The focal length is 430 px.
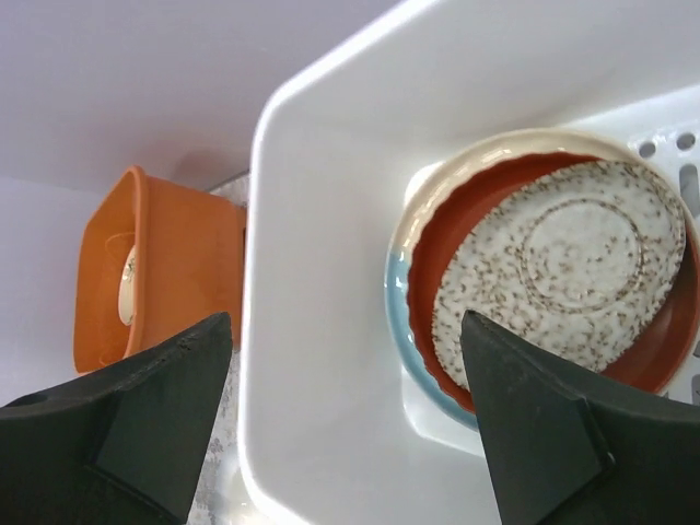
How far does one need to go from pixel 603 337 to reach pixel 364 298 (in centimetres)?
17.8

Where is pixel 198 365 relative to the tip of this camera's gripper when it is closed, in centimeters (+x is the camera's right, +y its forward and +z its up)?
(-4.0, -3.3, -0.8)

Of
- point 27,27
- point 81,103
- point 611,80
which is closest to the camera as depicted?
point 611,80

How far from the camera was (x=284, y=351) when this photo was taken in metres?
0.31

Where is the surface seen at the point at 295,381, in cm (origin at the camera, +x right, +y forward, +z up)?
(-4.0, 31.3, -8.3)

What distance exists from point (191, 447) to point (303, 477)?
19.0 centimetres

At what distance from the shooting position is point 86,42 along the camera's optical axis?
36.3cm

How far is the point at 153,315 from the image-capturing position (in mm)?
515

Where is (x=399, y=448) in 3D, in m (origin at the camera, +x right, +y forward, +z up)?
(0.038, 0.331, -0.140)

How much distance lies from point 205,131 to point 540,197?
440 mm

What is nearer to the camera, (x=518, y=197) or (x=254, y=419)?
(x=518, y=197)

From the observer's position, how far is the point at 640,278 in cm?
22.8

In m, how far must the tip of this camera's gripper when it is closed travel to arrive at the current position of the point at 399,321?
0.20

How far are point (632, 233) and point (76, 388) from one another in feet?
0.85

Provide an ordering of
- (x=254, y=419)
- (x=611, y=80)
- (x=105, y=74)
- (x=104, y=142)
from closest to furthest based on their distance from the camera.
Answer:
(x=611, y=80)
(x=254, y=419)
(x=105, y=74)
(x=104, y=142)

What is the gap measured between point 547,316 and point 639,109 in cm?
13.8

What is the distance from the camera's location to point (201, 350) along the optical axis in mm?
119

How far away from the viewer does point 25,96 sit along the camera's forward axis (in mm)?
464

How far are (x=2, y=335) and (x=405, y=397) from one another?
783mm

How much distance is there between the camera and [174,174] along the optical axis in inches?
29.18

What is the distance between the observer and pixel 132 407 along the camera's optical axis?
0.269 feet

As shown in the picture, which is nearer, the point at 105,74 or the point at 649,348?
the point at 649,348

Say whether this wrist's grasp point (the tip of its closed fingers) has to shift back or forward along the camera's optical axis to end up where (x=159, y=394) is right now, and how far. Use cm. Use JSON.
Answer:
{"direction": "back", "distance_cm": 5.6}

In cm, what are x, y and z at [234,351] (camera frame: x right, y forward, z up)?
(-17.4, 64.4, -12.7)

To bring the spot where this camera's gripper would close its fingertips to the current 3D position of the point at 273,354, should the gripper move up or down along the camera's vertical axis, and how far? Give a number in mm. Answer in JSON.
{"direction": "down", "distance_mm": 43}

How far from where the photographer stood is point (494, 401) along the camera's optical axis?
0.12m

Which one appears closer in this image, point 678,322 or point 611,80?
point 678,322
